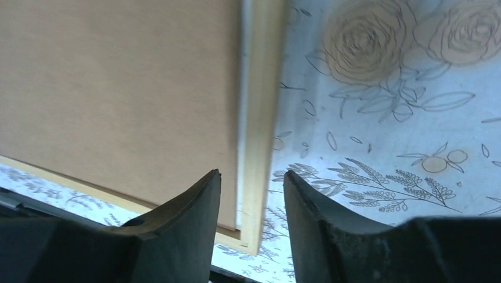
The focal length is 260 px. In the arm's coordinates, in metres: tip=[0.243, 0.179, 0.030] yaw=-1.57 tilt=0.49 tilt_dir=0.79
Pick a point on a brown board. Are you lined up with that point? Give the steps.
Brown board: at (119, 67)
Spot straight below the gripper: (266, 151)
Error right in the image ≈ -0.110 m
Error up in the image ≈ 0.048 m
Image right, in the arm's axes = (cos(yaw), sin(yaw)) = (cos(-1.57), sin(-1.57)) = (0.001, -1.000)
Image up, in the arm's axes = (-sin(yaw), cos(yaw)) = (1.000, 0.001)
Move = error right × image right + error up × image up = -0.110 × (0.001, -1.000) + 0.048 × (1.000, 0.001) = (0.048, 0.110) m
New position = tip + move = (0.243, 0.179) + (0.048, 0.110) = (0.291, 0.289) m
Distance to move = √(0.048² + 0.110²) = 0.120 m
Lined up (within 0.02 m)? 0.120 ≥ 0.02, so no
